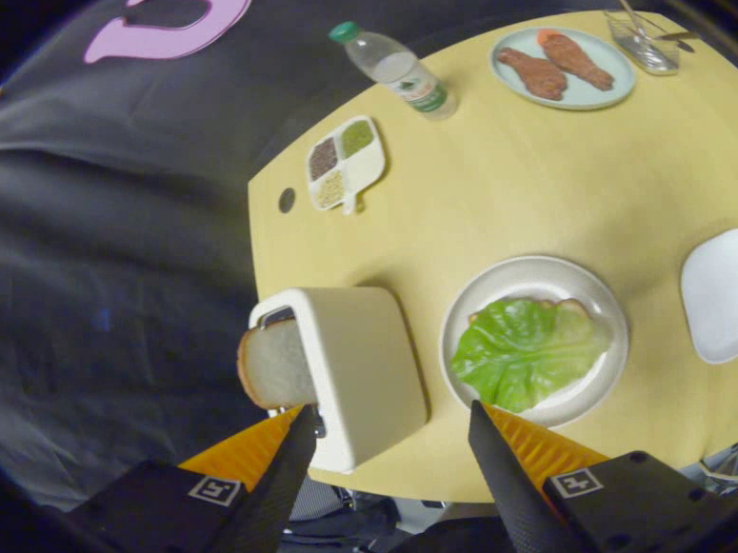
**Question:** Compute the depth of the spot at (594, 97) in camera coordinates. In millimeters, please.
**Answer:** 256

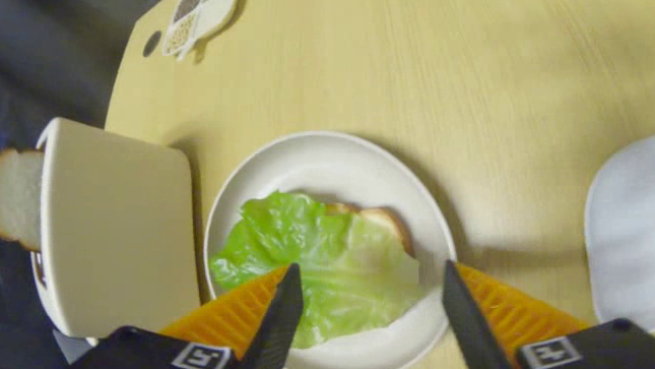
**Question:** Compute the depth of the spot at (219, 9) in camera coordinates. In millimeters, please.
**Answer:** 372

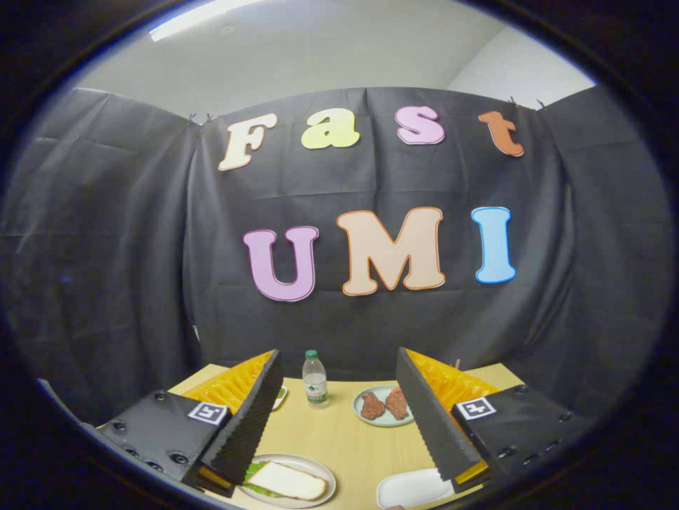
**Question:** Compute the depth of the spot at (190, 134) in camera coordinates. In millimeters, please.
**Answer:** 903

